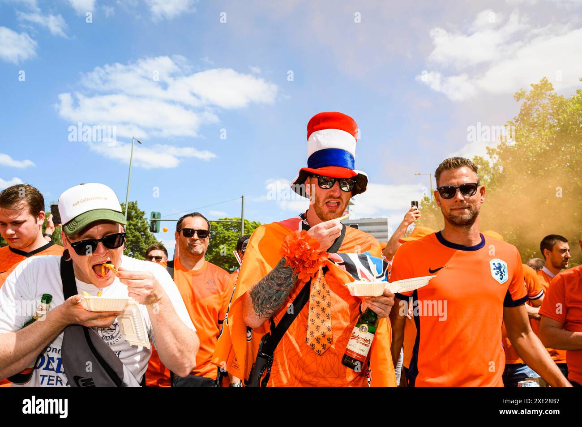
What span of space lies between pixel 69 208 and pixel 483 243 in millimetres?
3362

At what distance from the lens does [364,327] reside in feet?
9.12

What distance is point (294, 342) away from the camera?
2.90 m

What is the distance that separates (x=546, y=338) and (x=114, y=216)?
4.36m

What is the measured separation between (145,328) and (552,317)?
4.07 metres

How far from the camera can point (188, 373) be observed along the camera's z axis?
2.76 m

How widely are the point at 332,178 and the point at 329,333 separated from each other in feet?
3.86

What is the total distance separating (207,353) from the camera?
17.2 feet

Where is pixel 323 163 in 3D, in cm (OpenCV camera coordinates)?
(26, -41, 329)

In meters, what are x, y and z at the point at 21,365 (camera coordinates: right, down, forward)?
(-1.59, 0.90, 2.39)

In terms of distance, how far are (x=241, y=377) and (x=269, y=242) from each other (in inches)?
40.8

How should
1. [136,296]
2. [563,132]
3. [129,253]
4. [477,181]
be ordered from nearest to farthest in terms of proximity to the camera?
[136,296] → [477,181] → [563,132] → [129,253]

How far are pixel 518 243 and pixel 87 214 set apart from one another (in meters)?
28.0

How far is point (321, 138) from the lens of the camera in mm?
3402

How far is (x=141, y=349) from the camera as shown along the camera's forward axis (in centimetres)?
272

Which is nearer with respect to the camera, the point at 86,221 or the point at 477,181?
the point at 86,221

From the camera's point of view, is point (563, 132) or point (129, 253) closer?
point (563, 132)

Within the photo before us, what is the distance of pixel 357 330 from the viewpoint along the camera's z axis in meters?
2.79

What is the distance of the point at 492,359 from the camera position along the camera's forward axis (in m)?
3.22

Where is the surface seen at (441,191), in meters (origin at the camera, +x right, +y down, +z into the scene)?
(1.38, -0.20, 3.71)

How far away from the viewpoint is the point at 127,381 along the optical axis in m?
2.48

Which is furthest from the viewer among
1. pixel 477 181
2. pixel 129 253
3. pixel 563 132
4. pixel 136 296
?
pixel 129 253

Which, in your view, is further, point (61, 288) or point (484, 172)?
point (484, 172)
